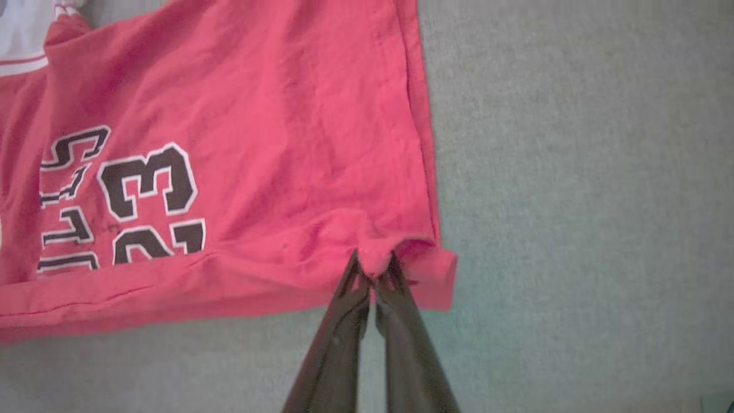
Question: distance from camera to the garment near <257, 144>? Roughly is fine.
Answer: ~17 cm

Question: Who's closer to the camera, point <175, 193> or point <680, 192>?
Answer: Point <680, 192>

Question: Tell me if point <616, 97> is farther away than point <78, 307>. Yes or no?
Answer: No

Question: the depth at point <617, 156>? Roughly is fine.
Answer: ~14 cm

Question: need distance point <78, 307> to the garment near <257, 144>
Roughly is fine.
Answer: ~15 cm

Question: For point <268, 111> and point <574, 136>, which is farther from the camera?
Answer: Point <268, 111>

